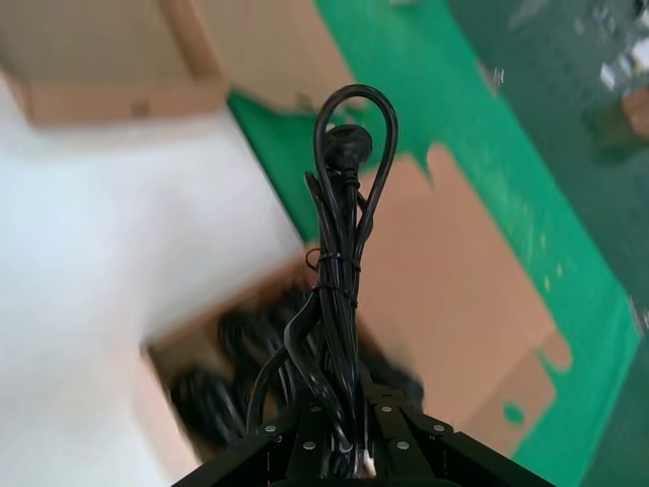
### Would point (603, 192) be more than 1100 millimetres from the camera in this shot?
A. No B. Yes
B

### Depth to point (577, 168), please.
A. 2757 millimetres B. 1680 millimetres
A

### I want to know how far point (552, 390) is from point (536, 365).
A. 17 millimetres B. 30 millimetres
B

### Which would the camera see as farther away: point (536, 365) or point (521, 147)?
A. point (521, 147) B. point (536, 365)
A

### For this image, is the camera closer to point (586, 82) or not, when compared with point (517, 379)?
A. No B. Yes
A

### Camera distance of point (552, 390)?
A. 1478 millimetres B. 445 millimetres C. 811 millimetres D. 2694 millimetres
B

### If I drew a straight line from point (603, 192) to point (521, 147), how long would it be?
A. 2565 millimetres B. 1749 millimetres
A

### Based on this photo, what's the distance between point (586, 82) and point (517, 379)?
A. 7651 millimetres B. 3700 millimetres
B

